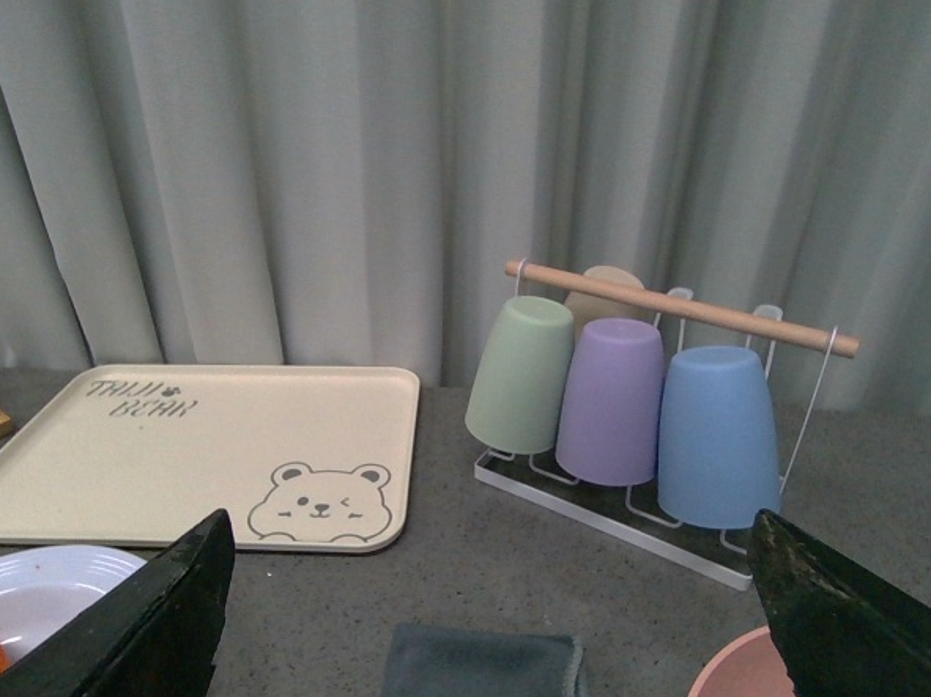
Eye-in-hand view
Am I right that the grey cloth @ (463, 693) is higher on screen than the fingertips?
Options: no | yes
no
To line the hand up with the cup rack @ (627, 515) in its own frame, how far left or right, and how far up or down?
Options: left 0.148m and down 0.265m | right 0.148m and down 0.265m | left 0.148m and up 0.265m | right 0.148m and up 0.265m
right 0.148m and down 0.265m
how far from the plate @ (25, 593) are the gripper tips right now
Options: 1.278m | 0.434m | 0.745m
0.434m
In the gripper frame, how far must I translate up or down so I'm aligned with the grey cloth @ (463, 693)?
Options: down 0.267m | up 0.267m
down 0.267m
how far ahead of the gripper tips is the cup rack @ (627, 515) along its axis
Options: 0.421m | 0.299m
0.299m
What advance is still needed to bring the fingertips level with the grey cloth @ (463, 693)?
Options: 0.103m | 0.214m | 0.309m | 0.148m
0.148m
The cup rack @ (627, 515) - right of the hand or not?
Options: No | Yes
Yes
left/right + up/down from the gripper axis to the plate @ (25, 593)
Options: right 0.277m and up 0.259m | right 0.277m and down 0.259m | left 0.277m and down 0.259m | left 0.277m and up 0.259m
left 0.277m and down 0.259m
